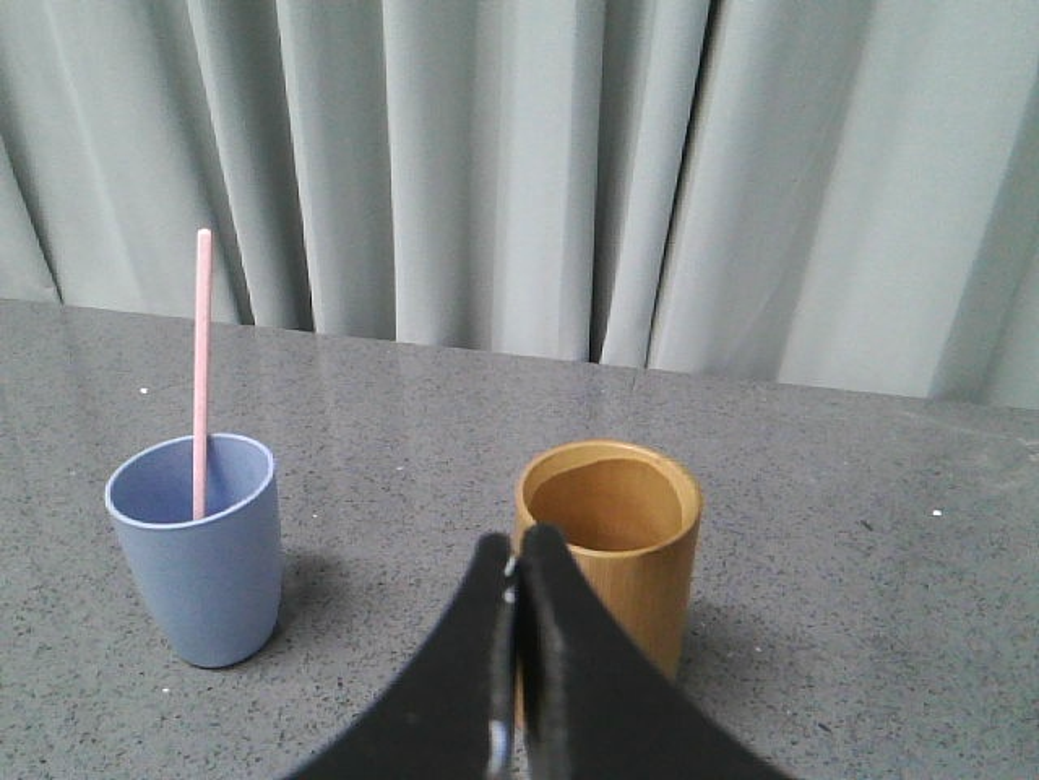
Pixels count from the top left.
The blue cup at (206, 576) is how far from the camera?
0.378 m
